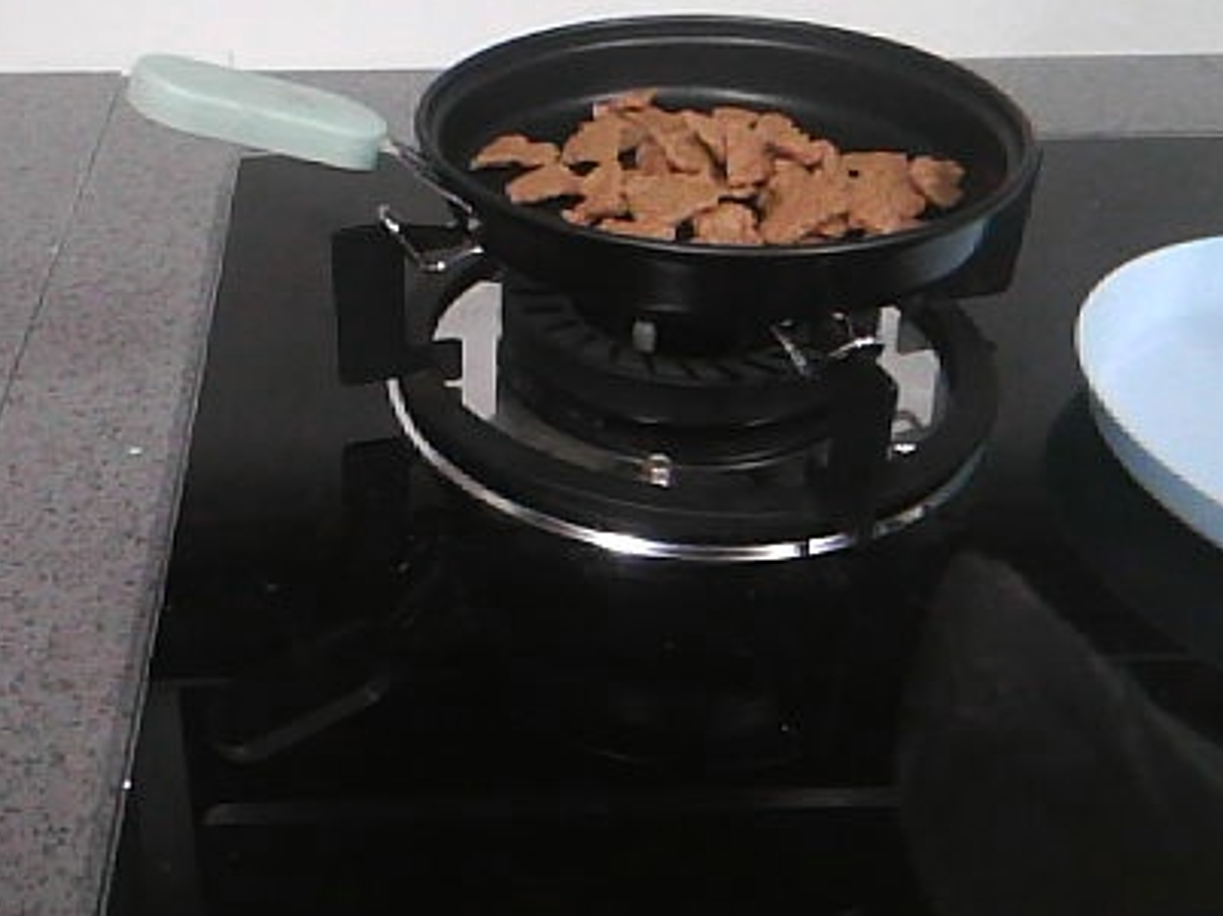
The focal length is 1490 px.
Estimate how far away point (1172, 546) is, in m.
0.39
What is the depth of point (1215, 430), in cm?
42.9
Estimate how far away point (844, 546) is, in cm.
38.5
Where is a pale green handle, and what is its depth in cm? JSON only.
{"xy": [235, 104], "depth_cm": 35.7}
